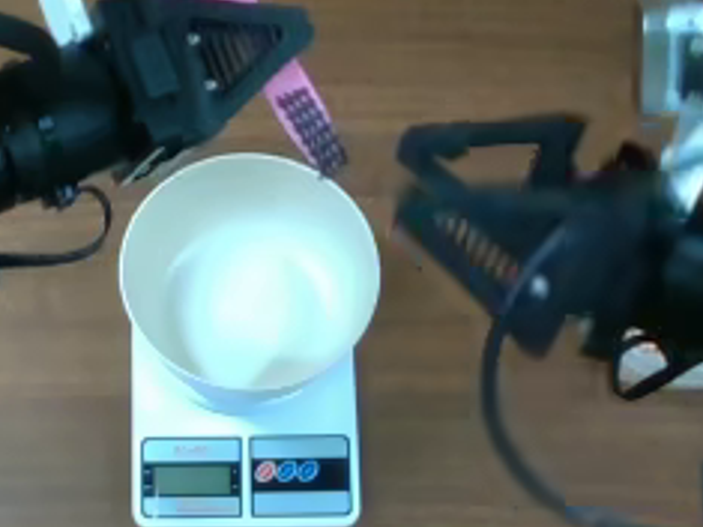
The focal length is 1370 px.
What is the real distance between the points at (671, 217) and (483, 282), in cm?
7.2
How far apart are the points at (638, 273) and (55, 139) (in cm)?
24.4
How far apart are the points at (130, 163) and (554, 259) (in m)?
0.205
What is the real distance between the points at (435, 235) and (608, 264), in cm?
6.5
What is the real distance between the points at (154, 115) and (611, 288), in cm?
19.9
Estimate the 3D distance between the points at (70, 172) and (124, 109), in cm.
3.5
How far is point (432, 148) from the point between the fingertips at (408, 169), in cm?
4.9
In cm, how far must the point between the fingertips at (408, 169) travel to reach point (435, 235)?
5.7
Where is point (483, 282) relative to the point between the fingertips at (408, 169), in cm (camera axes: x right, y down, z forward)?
2.1, 5.3, -4.6
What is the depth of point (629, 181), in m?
0.502
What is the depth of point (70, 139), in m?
0.581
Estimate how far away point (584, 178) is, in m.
0.500
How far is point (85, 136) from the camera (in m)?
0.583
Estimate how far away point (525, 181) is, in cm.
50.3
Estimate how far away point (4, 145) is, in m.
0.582
